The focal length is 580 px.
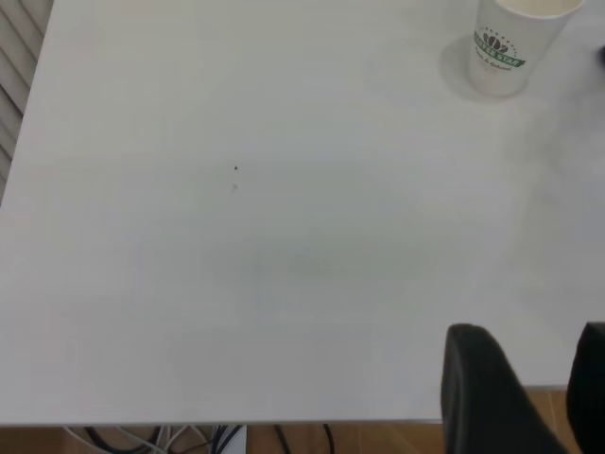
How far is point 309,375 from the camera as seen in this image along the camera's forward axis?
477 mm

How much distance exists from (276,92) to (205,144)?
0.09 m

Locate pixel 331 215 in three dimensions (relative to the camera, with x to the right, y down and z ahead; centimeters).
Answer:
(2.1, -1.8, 54.1)

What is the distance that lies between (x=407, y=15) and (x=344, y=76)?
0.11m

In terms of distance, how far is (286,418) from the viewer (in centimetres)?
46.3

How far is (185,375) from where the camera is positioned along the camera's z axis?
0.48 metres

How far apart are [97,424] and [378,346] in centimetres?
23.6

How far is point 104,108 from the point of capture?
1.978 feet

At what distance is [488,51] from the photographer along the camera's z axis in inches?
21.25

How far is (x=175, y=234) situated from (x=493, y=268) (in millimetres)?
289

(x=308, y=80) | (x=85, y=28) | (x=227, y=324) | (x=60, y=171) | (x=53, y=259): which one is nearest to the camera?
(x=227, y=324)

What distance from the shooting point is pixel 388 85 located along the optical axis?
60.4cm

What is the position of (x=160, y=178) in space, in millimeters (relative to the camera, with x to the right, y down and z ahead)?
(-144, -54, 564)

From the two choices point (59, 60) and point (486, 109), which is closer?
point (486, 109)

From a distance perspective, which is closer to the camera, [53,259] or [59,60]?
[53,259]

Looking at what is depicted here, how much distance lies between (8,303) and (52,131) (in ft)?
0.60

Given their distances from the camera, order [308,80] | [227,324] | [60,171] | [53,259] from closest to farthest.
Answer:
[227,324] < [53,259] < [60,171] < [308,80]

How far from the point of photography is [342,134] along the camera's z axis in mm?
580

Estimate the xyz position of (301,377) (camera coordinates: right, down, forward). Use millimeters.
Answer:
(-6, 118, 476)

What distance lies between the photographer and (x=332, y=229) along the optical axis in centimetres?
53.4

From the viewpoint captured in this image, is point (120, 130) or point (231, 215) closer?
point (231, 215)

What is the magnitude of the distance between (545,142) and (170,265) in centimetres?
37.6

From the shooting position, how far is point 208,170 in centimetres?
56.7
